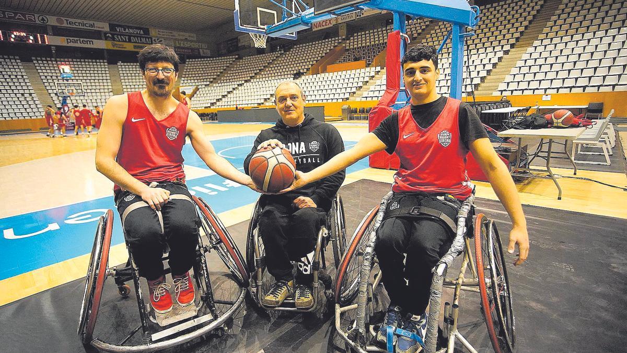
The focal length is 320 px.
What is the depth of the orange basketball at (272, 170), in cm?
189.7
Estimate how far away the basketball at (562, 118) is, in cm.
439.1
